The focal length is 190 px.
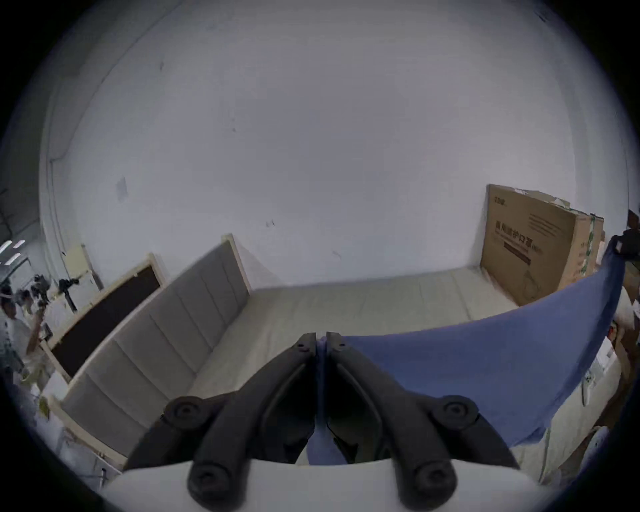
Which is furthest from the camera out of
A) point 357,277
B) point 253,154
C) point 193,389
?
point 357,277

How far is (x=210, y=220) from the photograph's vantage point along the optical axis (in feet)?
3.35

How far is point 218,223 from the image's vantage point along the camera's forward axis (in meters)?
1.02

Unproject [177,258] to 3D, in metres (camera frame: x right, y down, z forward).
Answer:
(-1.079, 0.010, 1.174)

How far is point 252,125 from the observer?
0.77 m

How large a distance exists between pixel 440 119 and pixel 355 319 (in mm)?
1060

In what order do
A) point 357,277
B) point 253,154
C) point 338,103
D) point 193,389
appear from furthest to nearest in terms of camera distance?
1. point 357,277
2. point 253,154
3. point 338,103
4. point 193,389

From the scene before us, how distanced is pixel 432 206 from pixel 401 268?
0.38 metres

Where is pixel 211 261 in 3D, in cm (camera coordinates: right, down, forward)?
(-53.6, 2.4, 83.5)

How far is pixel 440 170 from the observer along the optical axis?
770mm

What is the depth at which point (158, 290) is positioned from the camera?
0.54 m

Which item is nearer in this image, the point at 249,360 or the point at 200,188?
the point at 249,360

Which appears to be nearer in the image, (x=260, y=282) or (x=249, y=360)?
(x=249, y=360)

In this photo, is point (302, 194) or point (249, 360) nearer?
point (249, 360)

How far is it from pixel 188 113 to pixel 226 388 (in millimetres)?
1429

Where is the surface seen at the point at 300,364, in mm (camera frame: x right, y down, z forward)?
(-9, 50, 79)

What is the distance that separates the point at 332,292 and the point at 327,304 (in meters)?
0.09

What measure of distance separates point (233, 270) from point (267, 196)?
1.498ft

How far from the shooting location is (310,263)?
106.9 cm

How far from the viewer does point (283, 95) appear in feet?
2.28

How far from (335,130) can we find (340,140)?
0.176 feet

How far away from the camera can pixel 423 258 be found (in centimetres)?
97.6

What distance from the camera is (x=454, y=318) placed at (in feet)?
2.10
